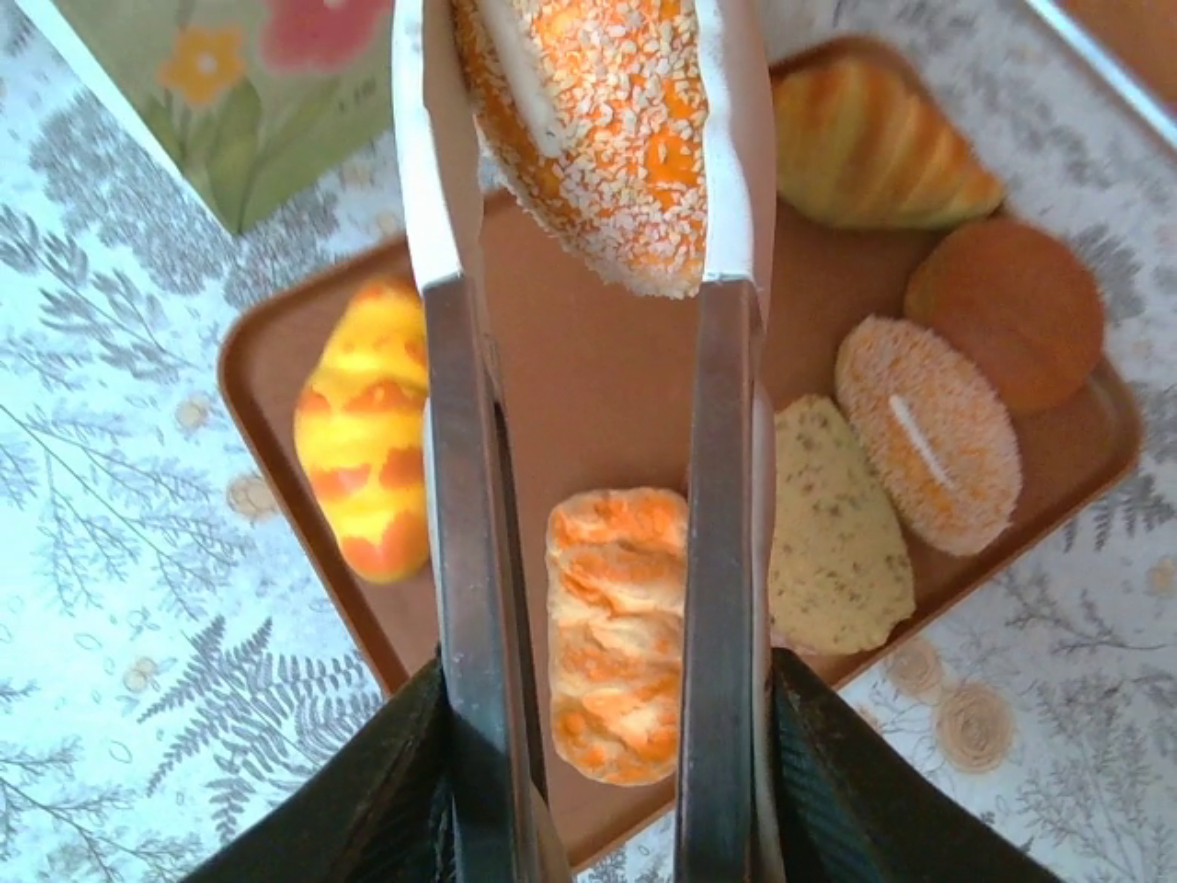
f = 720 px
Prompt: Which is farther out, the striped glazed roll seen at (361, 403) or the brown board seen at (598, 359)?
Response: brown board

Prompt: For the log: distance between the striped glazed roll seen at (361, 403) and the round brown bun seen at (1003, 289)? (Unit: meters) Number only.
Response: 0.280

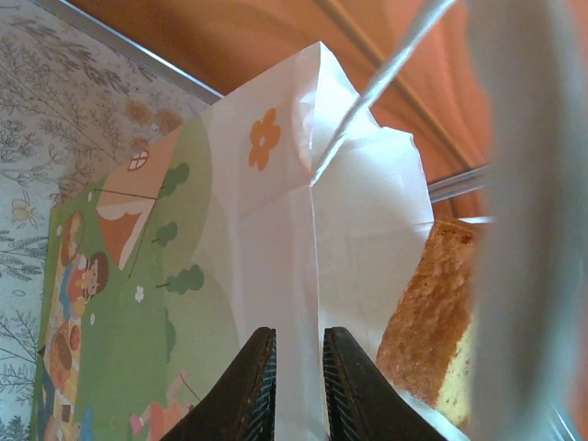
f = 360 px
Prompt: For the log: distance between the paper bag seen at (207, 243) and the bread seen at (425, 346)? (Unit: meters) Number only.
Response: 0.125

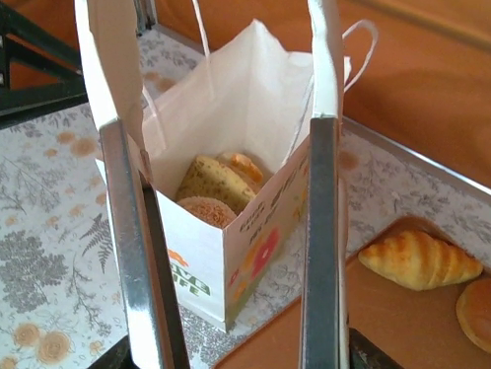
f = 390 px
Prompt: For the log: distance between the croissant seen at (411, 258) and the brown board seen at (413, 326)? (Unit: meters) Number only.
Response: 0.083

